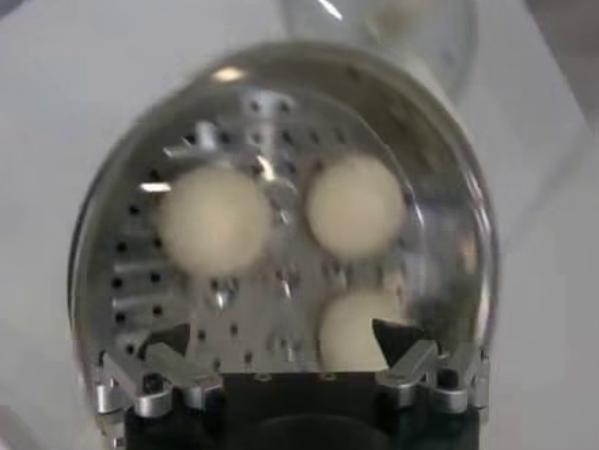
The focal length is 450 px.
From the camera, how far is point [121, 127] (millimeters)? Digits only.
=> 418
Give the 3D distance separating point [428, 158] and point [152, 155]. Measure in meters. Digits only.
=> 0.21
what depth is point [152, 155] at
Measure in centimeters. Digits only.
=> 29
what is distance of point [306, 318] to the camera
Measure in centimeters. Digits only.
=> 35
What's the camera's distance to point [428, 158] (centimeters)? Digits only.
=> 36
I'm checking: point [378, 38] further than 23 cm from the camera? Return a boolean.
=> true
